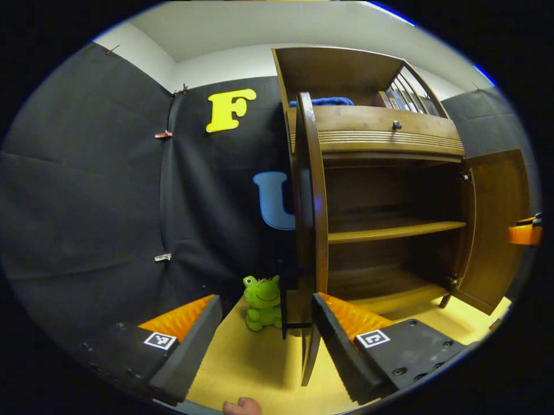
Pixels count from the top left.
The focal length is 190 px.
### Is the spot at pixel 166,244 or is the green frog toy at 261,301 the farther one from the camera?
the spot at pixel 166,244

